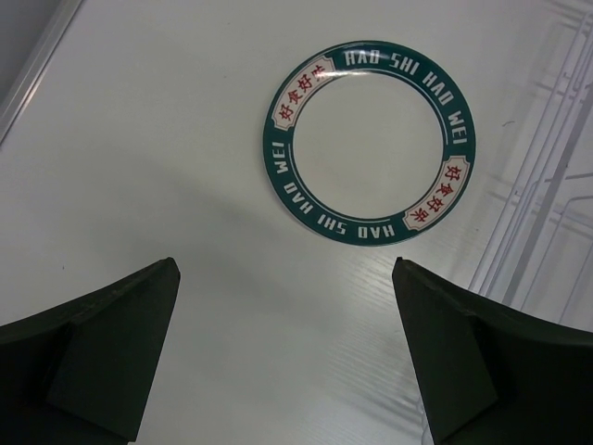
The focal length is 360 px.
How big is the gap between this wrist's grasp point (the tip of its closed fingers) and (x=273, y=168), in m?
0.176

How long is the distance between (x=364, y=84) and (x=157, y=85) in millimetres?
193

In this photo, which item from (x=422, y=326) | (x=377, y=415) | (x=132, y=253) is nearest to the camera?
(x=422, y=326)

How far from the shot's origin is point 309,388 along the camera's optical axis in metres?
0.307

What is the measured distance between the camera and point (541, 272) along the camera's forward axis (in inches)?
12.21

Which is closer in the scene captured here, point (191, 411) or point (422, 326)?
point (422, 326)

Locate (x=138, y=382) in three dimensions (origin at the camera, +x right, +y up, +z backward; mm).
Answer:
(-52, -51, -115)

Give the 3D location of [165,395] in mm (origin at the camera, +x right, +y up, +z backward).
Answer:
(-116, -149, -311)

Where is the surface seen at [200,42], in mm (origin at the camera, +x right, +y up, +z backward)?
(-94, 171, -340)

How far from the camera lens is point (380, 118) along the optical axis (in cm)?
32.4

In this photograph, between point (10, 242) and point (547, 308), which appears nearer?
point (547, 308)

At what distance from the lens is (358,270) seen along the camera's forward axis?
0.315 meters

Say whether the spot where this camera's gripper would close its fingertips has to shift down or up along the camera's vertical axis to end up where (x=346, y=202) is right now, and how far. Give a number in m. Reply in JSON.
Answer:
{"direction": "up", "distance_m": 0.037}

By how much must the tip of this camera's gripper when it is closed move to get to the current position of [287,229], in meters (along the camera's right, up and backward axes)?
(-0.004, 0.013, -0.171)

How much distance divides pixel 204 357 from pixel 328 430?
0.401ft

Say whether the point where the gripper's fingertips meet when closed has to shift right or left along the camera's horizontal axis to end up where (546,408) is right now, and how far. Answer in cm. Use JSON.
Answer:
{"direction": "right", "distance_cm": 4.9}

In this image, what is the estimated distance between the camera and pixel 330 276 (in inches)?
12.41

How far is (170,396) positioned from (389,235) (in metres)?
0.235

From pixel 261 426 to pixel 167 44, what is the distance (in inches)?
14.05

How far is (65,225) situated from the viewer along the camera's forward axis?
0.329m

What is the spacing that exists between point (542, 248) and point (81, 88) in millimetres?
445

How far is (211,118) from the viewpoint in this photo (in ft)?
1.091

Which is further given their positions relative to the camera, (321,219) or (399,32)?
(399,32)

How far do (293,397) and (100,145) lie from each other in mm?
286

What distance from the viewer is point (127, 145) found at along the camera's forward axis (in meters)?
0.333

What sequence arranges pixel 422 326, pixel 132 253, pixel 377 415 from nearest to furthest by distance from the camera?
pixel 422 326 → pixel 377 415 → pixel 132 253

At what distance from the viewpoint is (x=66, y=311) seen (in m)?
0.091
